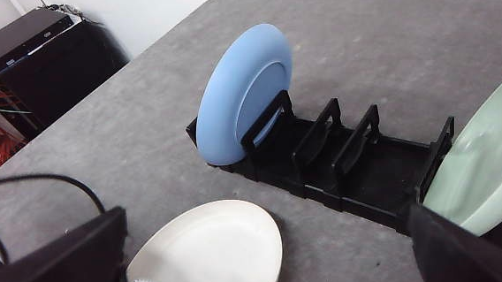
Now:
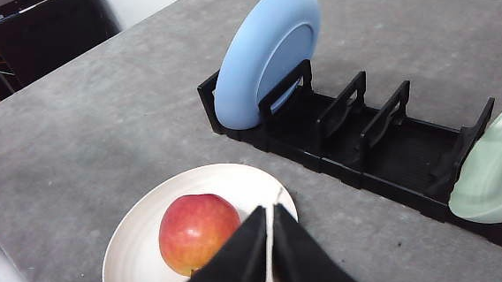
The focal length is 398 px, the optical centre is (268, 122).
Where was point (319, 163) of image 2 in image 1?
[303, 189]
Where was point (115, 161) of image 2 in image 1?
[122, 203]
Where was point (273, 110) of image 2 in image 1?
[257, 143]
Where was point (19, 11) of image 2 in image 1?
[28, 52]
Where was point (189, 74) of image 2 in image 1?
[183, 108]
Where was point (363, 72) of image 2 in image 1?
[335, 99]
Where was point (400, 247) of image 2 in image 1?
[379, 266]
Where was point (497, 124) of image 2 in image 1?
[462, 138]
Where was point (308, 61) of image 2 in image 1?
[285, 91]
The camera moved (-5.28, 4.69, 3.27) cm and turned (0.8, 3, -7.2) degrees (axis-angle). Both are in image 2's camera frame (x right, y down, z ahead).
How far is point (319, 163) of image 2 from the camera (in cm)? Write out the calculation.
Same point in image 1: (303, 189)
Lens distortion: small
With the camera's turn undone = (303, 189) rotated by (-0.8, -3, 7.2) degrees = (273, 197)
Shift in x = 273 − 319 = -46 px
Pixels from centre = 273 − 268 = 5 px
Depth = (focal length × move right − pixels from centre × move ahead) ÷ shift = (398 × (-5.28) − 5 × 3.27) ÷ (-46) = (-2101.44 − 16.35) ÷ (-46) = -2117.79 ÷ (-46) = 46.0 cm
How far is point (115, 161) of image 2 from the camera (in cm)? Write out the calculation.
Same point in image 1: (122, 203)
Lens distortion: small
With the camera's turn undone = (122, 203) rotated by (-0.8, -3, 7.2) degrees = (88, 190)
Shift in y = 190 − 161 = 29 px
Pixels from centre = 190 − 122 = 68 px
Depth = (focal length × move down − pixels from centre × move ahead) ÷ shift = (398 × 4.69 − 68 × 3.27) ÷ 29 = (1866.62 − 222.36) ÷ 29 = 1644.26 ÷ 29 = 56.7 cm
